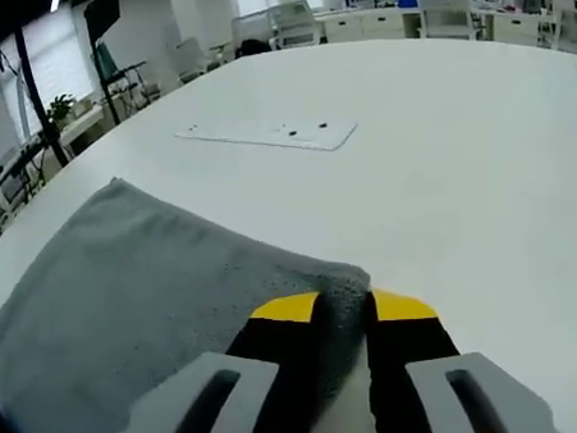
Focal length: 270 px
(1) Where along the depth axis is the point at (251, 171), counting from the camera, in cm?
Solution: 25.8 cm
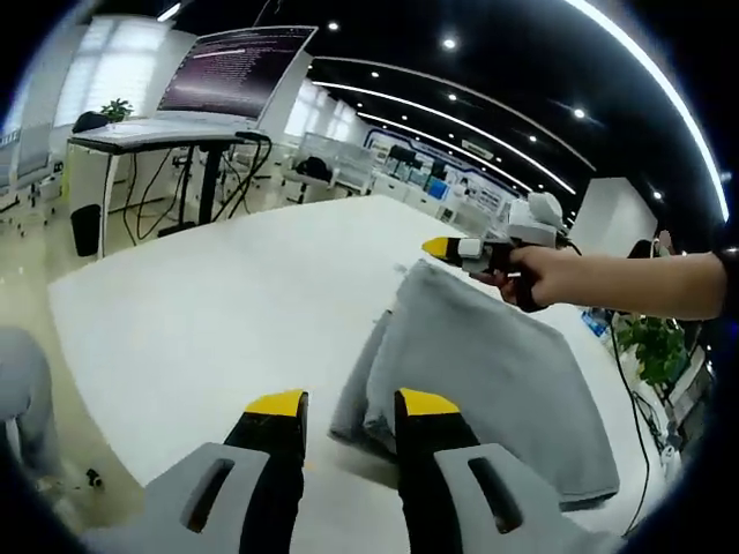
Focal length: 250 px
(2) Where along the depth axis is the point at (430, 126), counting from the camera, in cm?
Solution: 498.4 cm
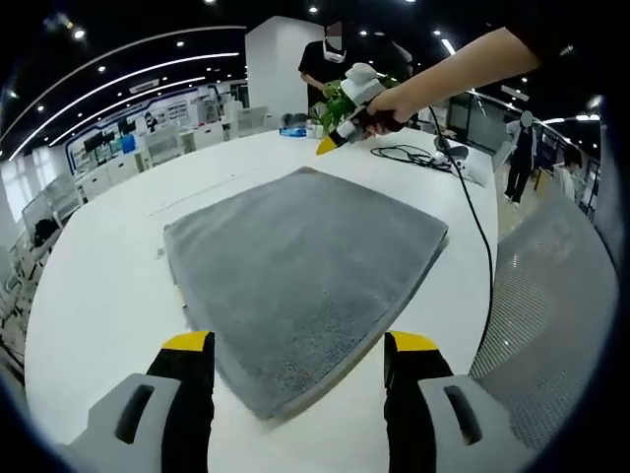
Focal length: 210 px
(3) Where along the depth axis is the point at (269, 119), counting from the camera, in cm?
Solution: 266.8 cm
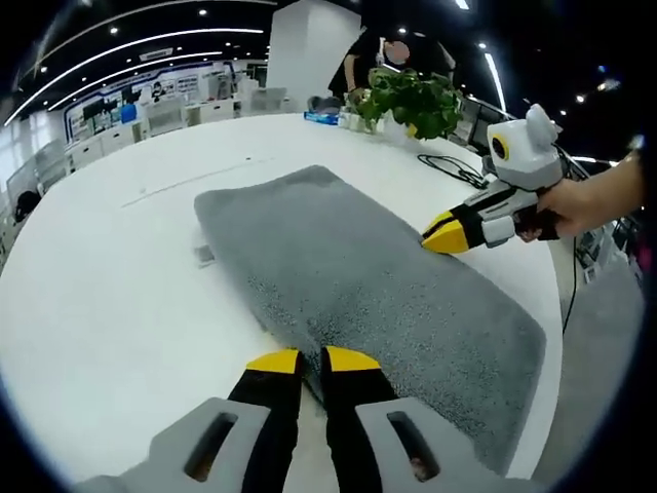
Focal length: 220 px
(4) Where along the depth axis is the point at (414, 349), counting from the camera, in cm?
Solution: 11.5 cm
